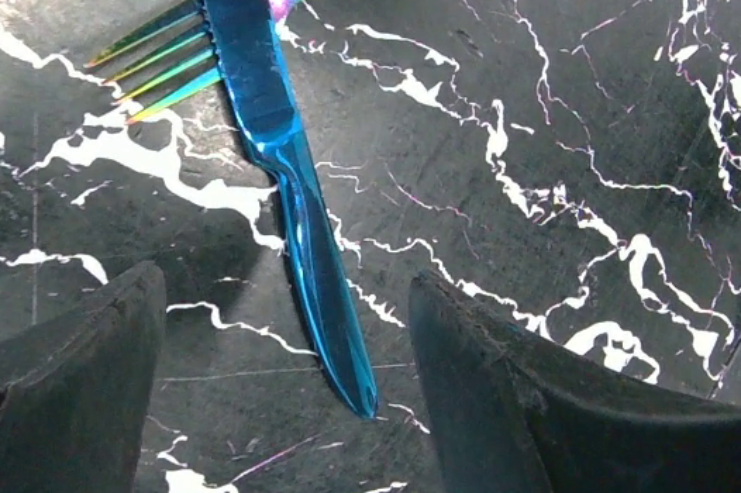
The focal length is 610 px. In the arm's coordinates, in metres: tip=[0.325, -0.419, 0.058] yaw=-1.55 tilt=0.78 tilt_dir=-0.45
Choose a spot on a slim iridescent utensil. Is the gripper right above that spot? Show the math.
Slim iridescent utensil: at (190, 47)
Spot straight below the gripper: (229, 234)
Error right in the picture ≈ -0.011 m
Error up in the picture ≈ 0.055 m
Picture right, in the arm's axes = (cos(yaw), sin(yaw)) = (cos(-1.55), sin(-1.55)) = (0.021, -1.000)
Picture up, in the arm's axes = (-sin(yaw), cos(yaw)) = (1.000, 0.021)
Move = error right * picture right + error up * picture up = -0.011 * (0.021, -1.000) + 0.055 * (1.000, 0.021) = (0.055, 0.012) m
Target = tip + move = (0.325, -0.419) + (0.055, 0.012) = (0.380, -0.407) m
Length of the move = sqrt(0.055^2 + 0.012^2) = 0.056 m
Lined up (within 0.02 m)? 0.056 >= 0.02, so no
